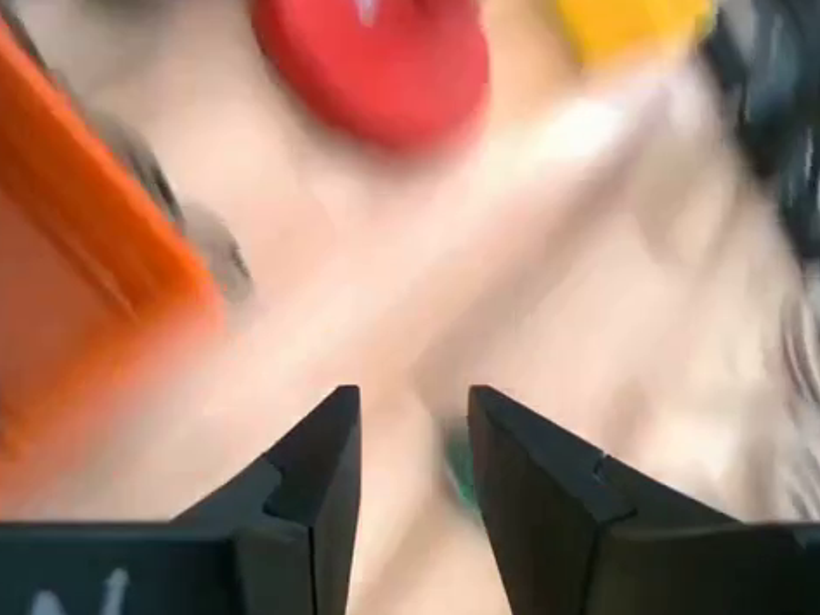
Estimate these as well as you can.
how far ahead along the gripper direction is the orange basket at (75, 274)
Give it in centimetres. Tell me briefly. 9.7 cm more.
The orange basket at (75, 274): how far above or below the gripper axis, as the wrist camera sees it (centimetres)? Tell me briefly. 0.1 cm up relative to the gripper axis.
Tell me whether the orange basket at (75, 274) sits left of the fingers. yes
